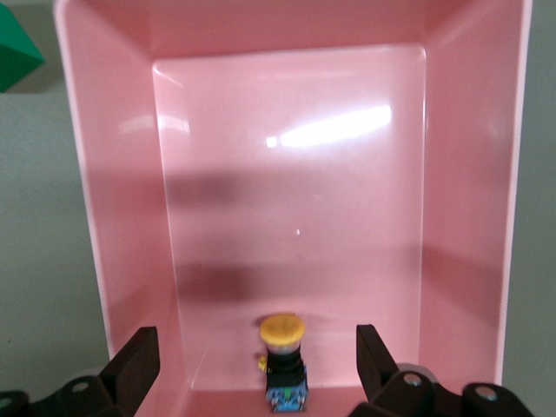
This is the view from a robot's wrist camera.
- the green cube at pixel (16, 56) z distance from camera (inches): 9.8
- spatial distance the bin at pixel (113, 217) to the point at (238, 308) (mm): 141
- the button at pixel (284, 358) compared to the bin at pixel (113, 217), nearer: bin
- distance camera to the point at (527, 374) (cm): 31.4
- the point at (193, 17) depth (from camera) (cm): 21.3
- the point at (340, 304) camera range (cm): 30.4
